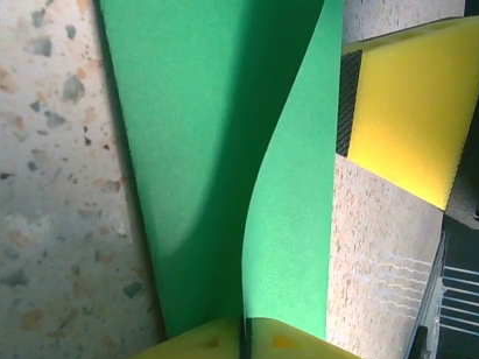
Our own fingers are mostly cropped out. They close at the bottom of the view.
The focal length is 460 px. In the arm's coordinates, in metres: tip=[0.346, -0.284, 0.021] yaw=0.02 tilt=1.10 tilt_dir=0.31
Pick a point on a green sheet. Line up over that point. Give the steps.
Green sheet: at (225, 46)
Where the gripper would land: (201, 329)
Offset right in the picture ≈ 0.000 m
Offset up in the picture ≈ 0.059 m
Picture right, in the arm's axes = (cos(yaw), sin(yaw)) = (cos(0.02), sin(0.02)) = (1.000, 0.020)
Picture up, in the arm's axes = (-sin(yaw), cos(yaw)) = (-0.020, 1.000)
Move = offset right * picture right + offset up * picture up = 0.000 * (1.000, 0.020) + 0.059 * (-0.020, 1.000) = (-0.001, 0.059) m
New position = tip + move = (0.346, -0.284) + (-0.001, 0.059) = (0.345, -0.225) m
Length of the move = sqrt((-0.001)^2 + 0.059^2) = 0.059 m
Lined up already (within 0.02 m)? 0.059 >= 0.02, so no
